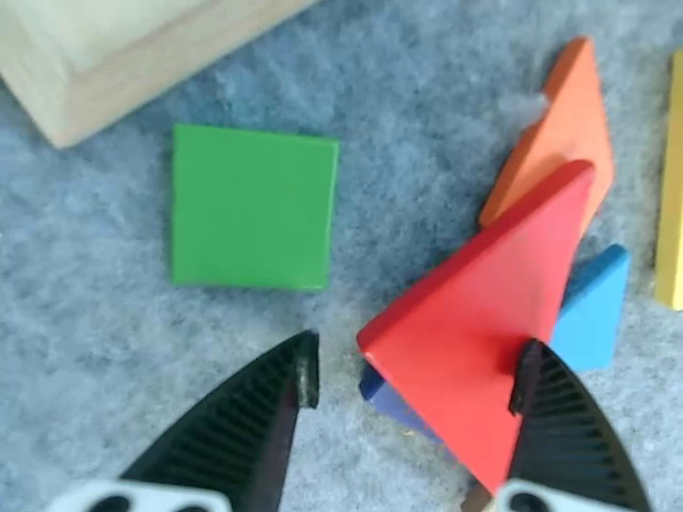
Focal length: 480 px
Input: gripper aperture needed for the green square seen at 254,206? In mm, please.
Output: about 34 mm
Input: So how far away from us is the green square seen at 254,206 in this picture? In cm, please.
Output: about 10.5 cm
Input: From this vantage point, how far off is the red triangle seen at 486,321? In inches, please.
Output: about 4.3 in
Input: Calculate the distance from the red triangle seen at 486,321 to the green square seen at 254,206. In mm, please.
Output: about 58 mm
